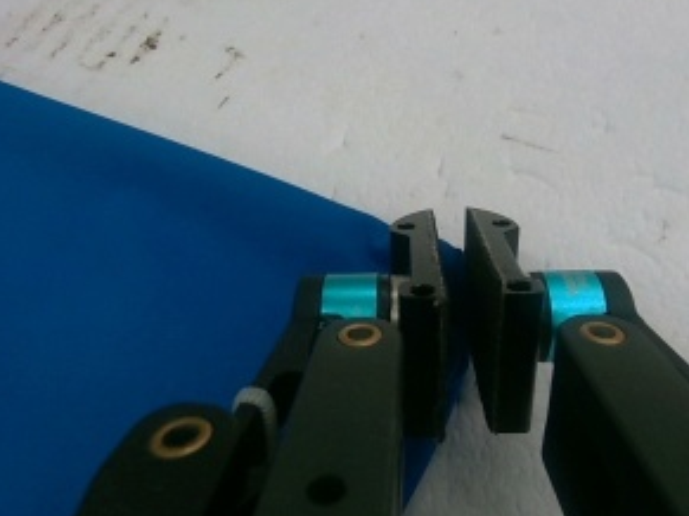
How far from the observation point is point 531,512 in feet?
0.295

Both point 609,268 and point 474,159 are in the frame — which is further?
point 474,159

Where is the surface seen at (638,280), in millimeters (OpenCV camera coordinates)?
(64, 5, 106)

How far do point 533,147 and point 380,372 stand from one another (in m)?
0.090

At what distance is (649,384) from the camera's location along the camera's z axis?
58mm

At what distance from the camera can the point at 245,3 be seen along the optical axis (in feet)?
0.599

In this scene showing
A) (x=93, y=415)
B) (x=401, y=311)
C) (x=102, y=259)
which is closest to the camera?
(x=401, y=311)

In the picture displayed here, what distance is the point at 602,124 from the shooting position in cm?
12.9

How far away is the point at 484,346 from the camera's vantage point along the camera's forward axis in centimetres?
8.5

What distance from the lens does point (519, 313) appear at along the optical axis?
7.7 centimetres

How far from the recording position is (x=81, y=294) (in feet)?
0.391

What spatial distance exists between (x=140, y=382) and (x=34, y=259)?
0.047m

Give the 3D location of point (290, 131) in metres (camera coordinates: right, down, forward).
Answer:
(-0.015, -0.036, 0.148)

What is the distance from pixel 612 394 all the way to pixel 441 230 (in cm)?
6.4

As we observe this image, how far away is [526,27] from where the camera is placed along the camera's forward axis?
0.497ft

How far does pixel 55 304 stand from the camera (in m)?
0.119

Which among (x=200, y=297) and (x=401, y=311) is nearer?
(x=401, y=311)

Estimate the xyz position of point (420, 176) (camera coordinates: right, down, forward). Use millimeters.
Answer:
(20, -21, 131)

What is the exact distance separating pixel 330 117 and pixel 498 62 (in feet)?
0.170

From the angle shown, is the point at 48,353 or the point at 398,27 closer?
the point at 48,353

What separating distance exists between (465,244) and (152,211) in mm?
76

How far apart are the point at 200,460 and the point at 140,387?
5.5 cm

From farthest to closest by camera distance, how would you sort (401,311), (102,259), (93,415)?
(102,259) > (93,415) > (401,311)
